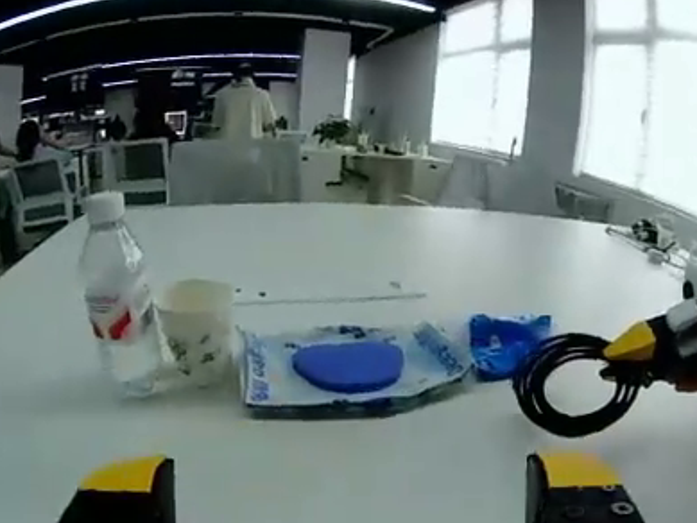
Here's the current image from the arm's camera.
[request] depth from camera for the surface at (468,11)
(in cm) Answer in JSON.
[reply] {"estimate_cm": 355}
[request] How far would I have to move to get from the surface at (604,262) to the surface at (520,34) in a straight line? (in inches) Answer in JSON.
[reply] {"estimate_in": 123}
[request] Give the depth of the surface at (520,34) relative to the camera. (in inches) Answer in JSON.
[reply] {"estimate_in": 113}
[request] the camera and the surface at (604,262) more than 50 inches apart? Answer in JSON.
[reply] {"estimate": false}
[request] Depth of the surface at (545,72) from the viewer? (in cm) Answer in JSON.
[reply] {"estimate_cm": 258}
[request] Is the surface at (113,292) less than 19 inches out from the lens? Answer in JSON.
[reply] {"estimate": true}
